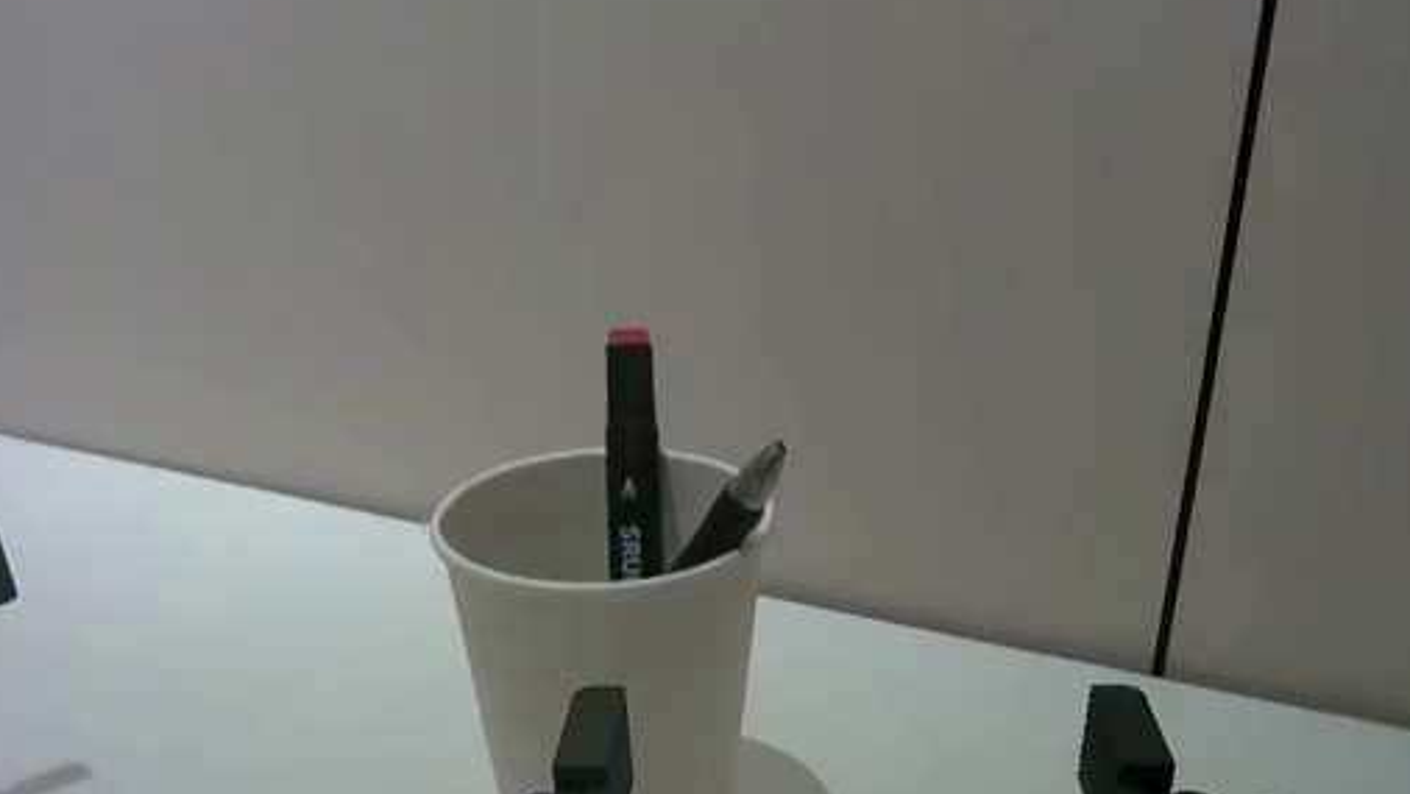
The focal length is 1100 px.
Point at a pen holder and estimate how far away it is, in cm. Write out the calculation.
Location: (519, 533)
Edges: (472, 665), (743, 703)
Size in pixels = √((743 - 472)² + (703 - 665)²) = 274 px
Real size ≈ 7.1 cm
Depth = focal length · real size / size in pixels = 1100 · 7.1 / 274 = 28.5 cm
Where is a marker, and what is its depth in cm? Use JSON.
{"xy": [737, 511], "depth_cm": 26.6}
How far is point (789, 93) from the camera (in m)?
0.397
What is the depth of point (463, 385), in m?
0.504
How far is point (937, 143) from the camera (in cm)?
38.4
